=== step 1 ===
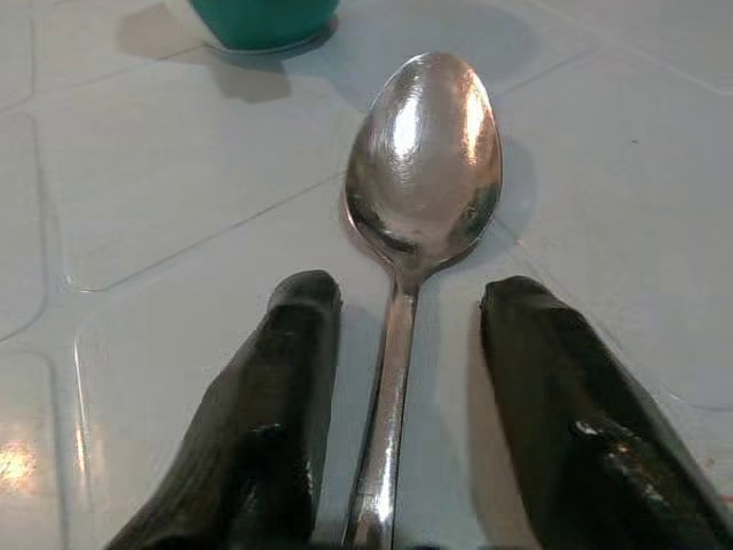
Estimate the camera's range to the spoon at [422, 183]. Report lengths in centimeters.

roughly 12.1 cm

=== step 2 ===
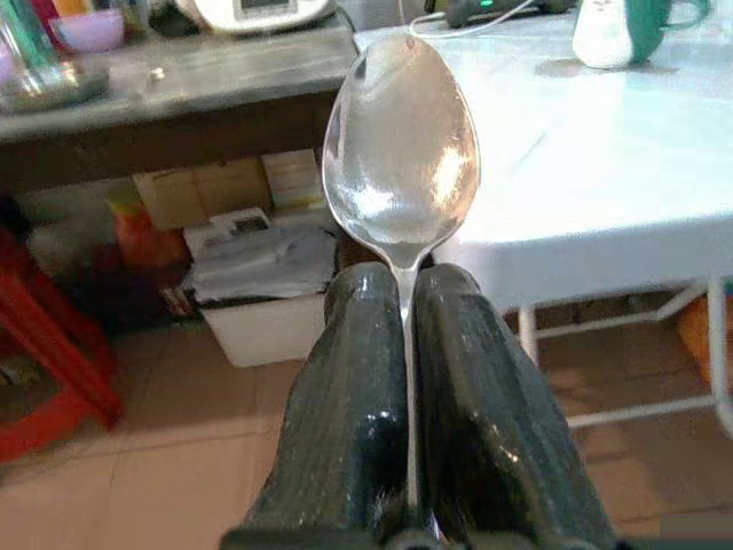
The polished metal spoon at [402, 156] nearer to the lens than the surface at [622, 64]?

yep

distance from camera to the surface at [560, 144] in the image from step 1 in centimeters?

roughly 14.7 cm

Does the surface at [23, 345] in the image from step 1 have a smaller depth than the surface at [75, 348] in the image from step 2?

yep

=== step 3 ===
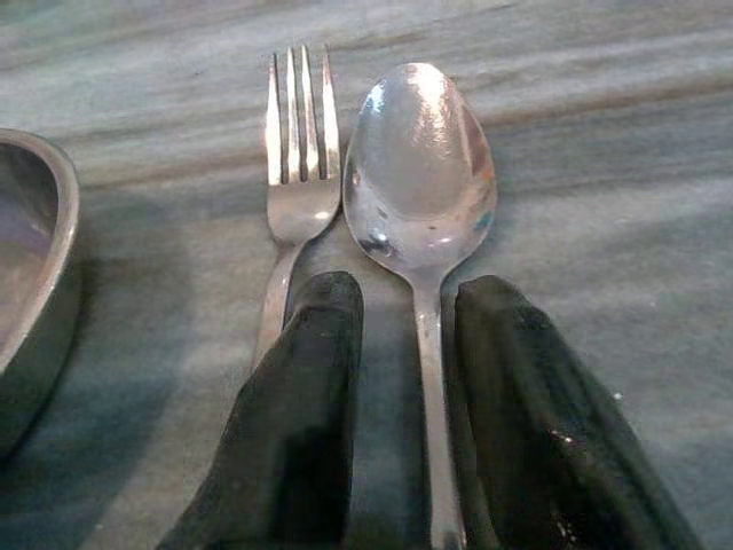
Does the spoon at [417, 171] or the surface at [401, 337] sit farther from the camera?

the spoon at [417, 171]

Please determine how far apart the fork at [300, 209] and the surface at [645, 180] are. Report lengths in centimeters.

roughly 8.7 cm

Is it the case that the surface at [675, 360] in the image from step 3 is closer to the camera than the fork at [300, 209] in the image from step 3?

yep

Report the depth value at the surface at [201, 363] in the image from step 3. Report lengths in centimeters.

roughly 10.1 cm

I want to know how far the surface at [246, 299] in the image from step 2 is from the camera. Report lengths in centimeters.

roughly 105.0 cm

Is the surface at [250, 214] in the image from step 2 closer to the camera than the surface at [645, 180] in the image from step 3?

nope

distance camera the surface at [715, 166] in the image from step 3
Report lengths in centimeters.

roughly 11.1 cm

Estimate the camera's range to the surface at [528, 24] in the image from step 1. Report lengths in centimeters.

roughly 20.3 cm

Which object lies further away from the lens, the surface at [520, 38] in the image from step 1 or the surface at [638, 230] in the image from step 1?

the surface at [520, 38] in the image from step 1

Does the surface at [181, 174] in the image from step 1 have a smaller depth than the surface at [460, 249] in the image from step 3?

nope

